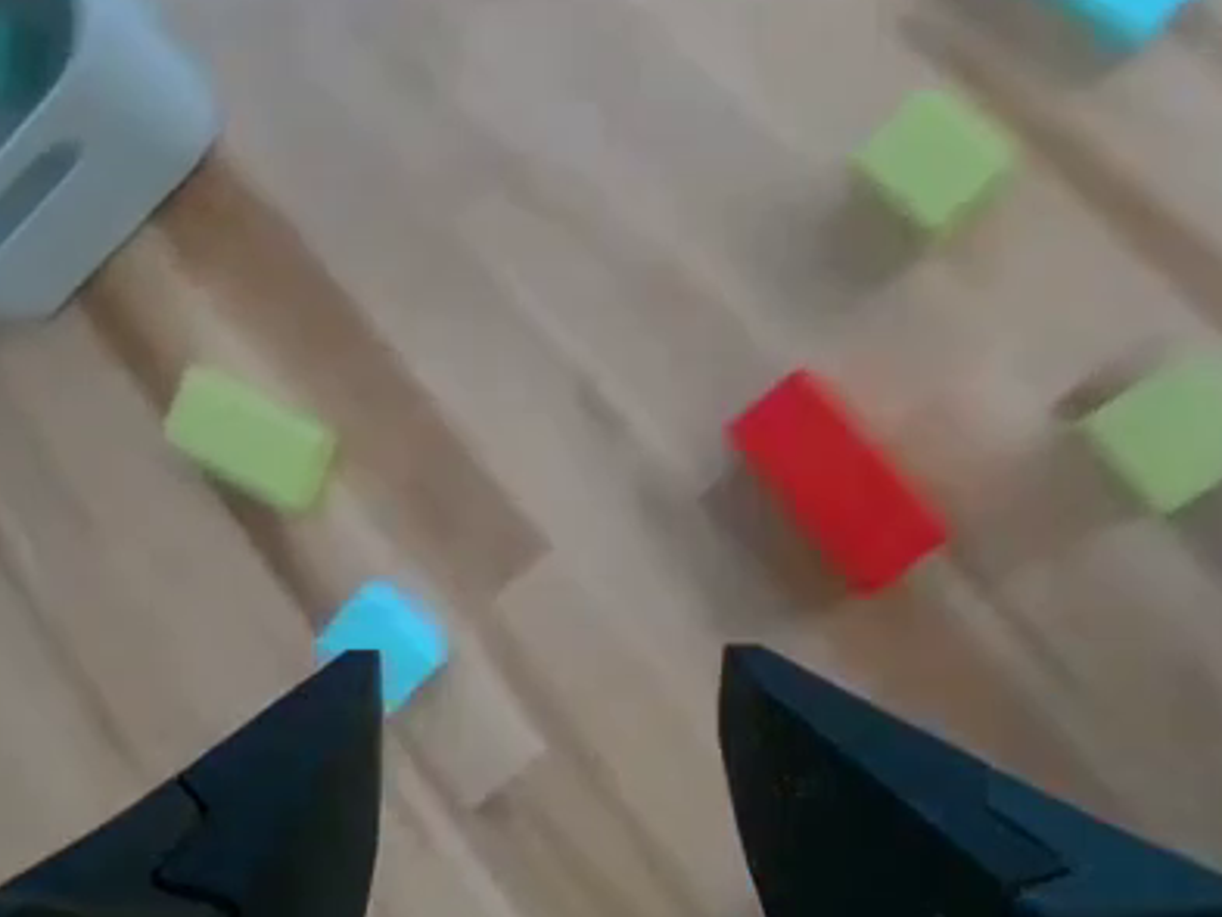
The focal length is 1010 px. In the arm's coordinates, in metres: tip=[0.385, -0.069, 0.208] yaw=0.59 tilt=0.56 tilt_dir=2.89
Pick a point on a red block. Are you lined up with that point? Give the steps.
Red block: pixel (837, 480)
Going straight down, the gripper lands at: (779, 605)
Gap right in the picture ≈ 0.019 m
Gap up in the picture ≈ 0.037 m
Picture right, in the arm's axes = (cos(yaw), sin(yaw)) = (cos(0.59), sin(0.59)) = (0.831, 0.556)
Picture up, in the arm's axes = (-sin(yaw), cos(yaw)) = (-0.556, 0.831)
Move = gap right × picture right + gap up × picture up = 0.019 × (0.831, 0.556) + 0.037 × (-0.556, 0.831) = (-0.005, 0.041) m
Goal = tip + move = (0.385, -0.069) + (-0.005, 0.041) = (0.380, -0.028) m
Length of the move = √((-0.005)² + 0.041²) = 0.041 m
Lined up (within 0.02 m)? 0.041 ≥ 0.02, so no
